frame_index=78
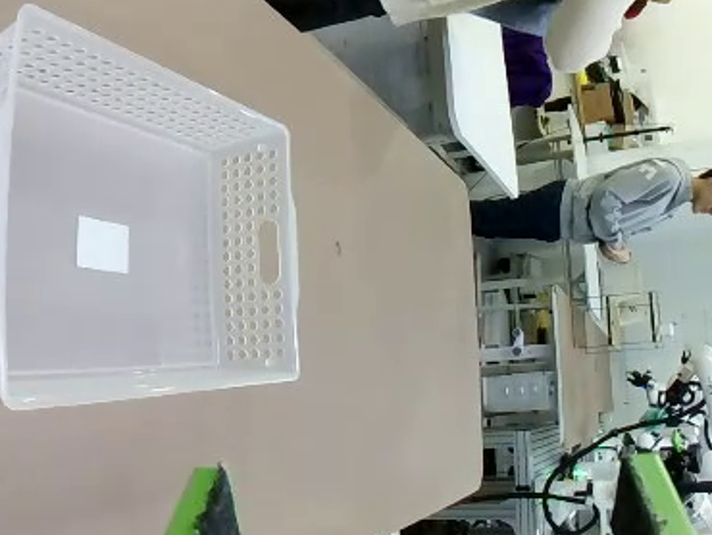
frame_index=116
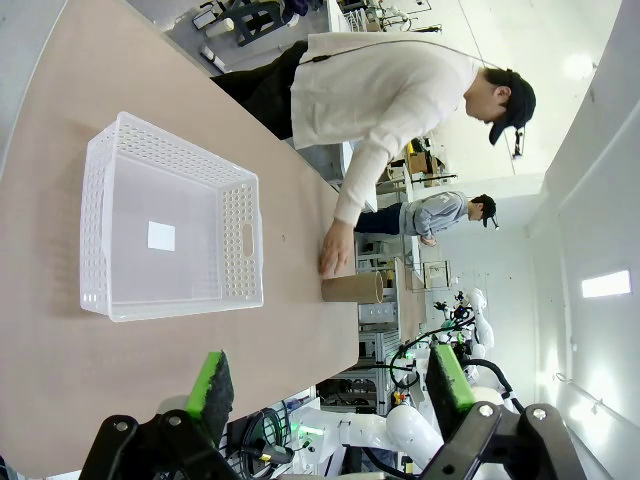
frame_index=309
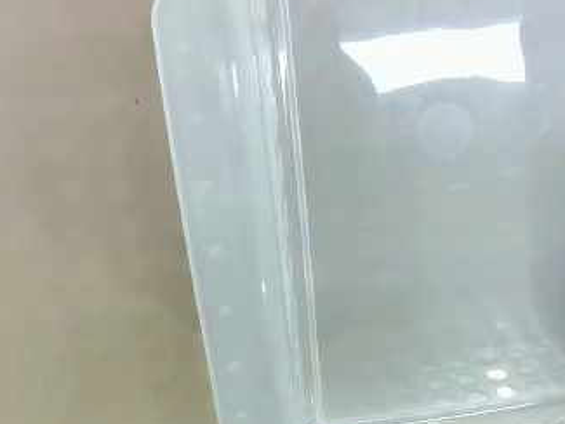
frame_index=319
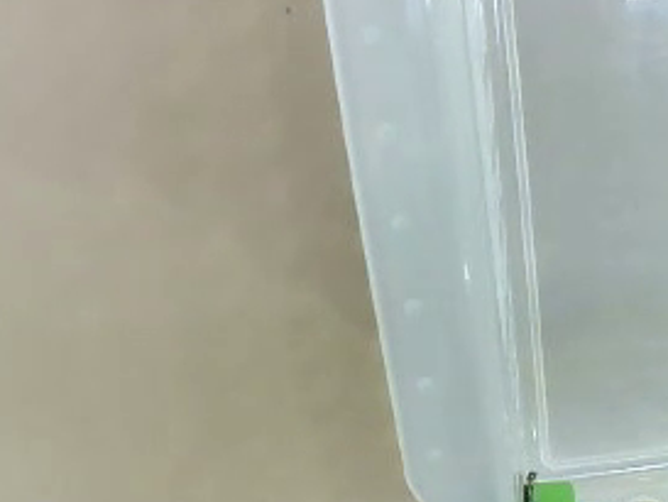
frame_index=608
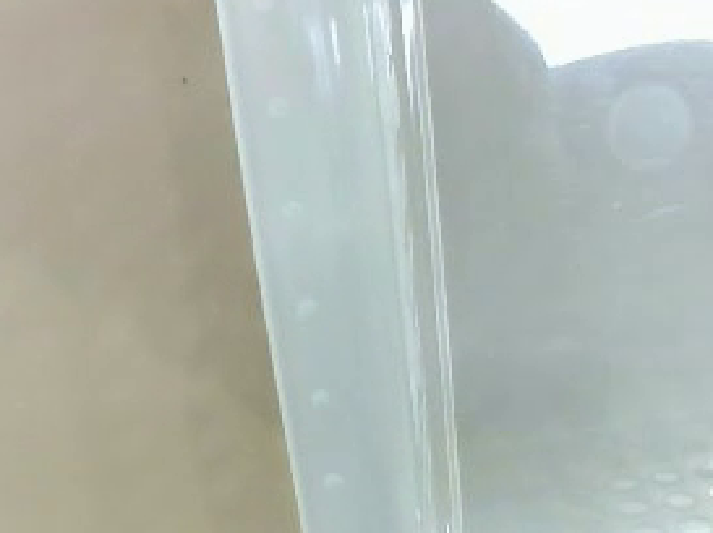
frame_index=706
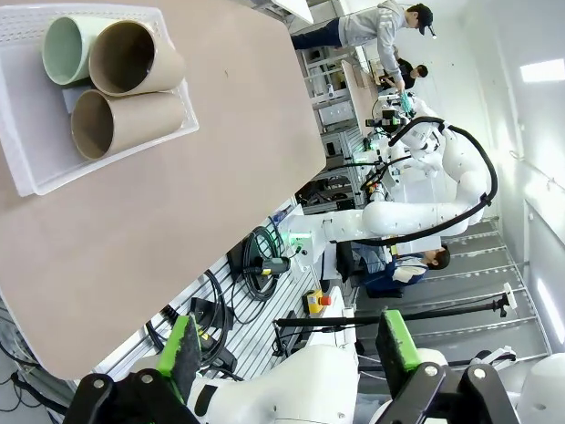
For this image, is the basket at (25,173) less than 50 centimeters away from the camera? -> Yes.
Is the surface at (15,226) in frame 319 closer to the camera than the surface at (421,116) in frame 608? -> No.
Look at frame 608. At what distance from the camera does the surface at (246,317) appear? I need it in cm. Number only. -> 17.7
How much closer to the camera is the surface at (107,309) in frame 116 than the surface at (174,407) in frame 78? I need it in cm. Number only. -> 23.6
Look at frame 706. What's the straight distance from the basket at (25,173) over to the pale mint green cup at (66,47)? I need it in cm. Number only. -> 19.8
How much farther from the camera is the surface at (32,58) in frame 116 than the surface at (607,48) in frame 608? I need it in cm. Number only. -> 11.2
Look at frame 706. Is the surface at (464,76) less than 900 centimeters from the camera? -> Yes.
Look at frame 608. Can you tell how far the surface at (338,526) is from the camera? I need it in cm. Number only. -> 9.8
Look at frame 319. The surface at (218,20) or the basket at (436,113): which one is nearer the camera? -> basket at (436,113)
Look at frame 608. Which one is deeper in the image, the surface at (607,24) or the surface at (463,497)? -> surface at (463,497)
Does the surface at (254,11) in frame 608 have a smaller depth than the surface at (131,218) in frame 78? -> Yes.
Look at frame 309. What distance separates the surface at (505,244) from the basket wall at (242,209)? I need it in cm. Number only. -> 10.8
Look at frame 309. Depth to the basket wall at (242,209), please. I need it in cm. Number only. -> 9.5
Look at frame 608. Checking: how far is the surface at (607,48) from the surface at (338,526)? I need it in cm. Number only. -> 9.8
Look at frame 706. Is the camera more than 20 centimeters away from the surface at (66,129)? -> Yes.
